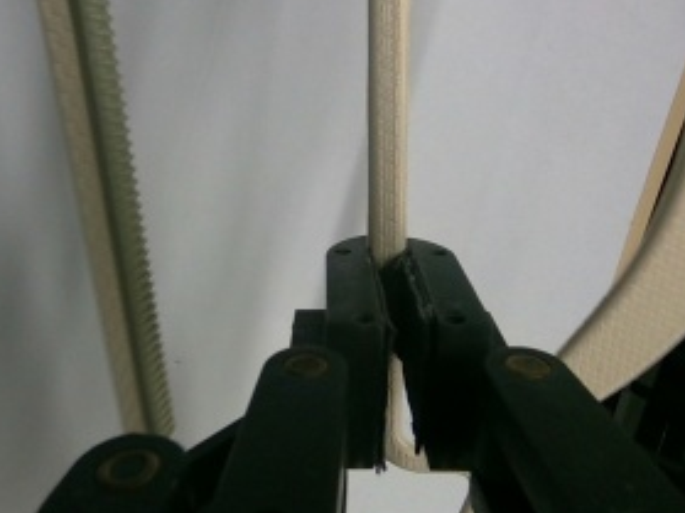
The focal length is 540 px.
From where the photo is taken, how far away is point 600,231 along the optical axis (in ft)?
1.241

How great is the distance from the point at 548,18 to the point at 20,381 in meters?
0.282

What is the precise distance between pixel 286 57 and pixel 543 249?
218 millimetres

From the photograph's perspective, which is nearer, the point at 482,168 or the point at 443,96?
the point at 443,96

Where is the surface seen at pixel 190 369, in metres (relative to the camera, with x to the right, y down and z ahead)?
(-0.053, 0.039, 0.187)

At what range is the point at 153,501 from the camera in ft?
0.162

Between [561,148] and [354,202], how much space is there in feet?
0.534

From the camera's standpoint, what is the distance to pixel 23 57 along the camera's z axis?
13.2 centimetres

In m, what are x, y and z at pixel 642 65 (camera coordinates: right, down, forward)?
(0.202, -0.129, 0.356)

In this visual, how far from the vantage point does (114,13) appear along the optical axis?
142 mm

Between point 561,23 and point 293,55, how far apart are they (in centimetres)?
17.5

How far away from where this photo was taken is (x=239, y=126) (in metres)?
0.175

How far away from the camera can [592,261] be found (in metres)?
0.383

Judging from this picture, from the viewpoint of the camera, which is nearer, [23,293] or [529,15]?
[23,293]

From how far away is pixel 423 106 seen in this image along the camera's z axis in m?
0.229

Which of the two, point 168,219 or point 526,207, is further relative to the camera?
point 526,207

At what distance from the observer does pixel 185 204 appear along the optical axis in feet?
0.558

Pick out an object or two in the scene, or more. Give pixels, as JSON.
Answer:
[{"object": "hanger", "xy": [386, 104]}]
